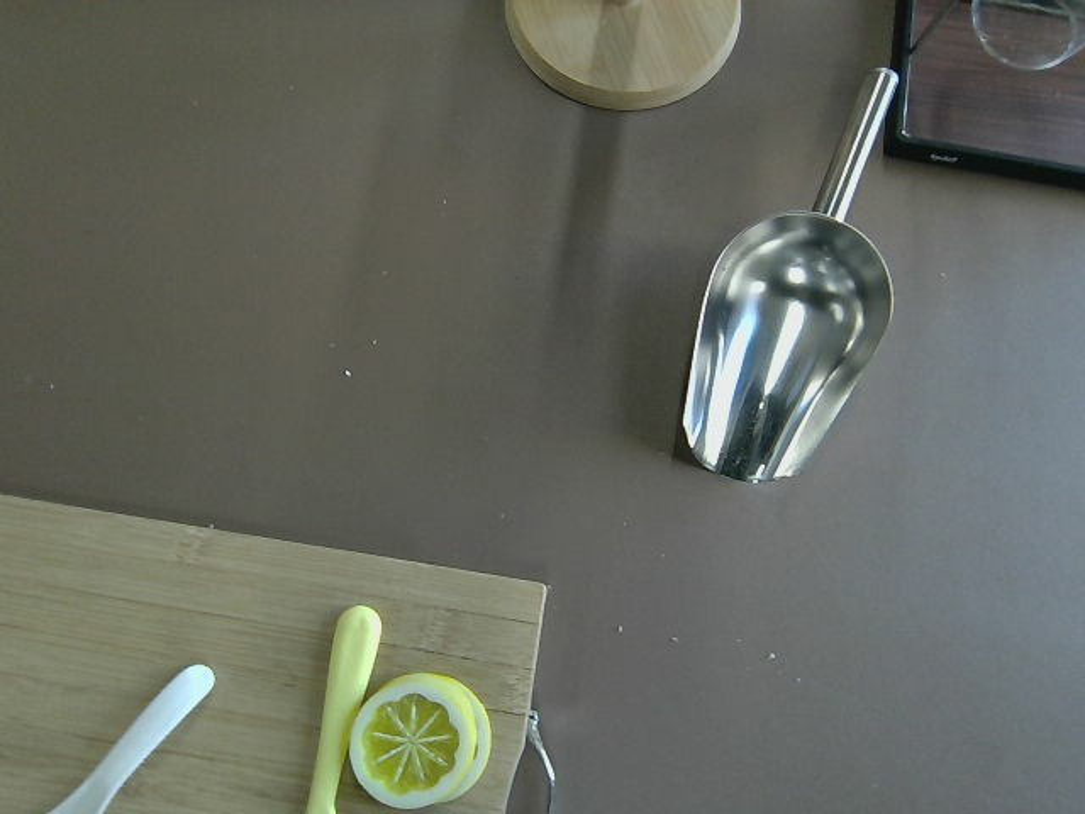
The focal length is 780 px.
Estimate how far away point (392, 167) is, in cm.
47.0
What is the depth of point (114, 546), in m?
0.399
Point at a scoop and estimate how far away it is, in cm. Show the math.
Position in the image: (797, 309)
Opposite edges: (736, 237), (891, 315)
Apparent size = sqrt((891 - 736)^2 + (315 - 237)^2) = 174 px
Real size: about 9.2 cm
Depth = focal length * real size / apparent size = 780 * 9.2 / 174 = 41.2 cm
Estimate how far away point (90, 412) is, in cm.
43.2
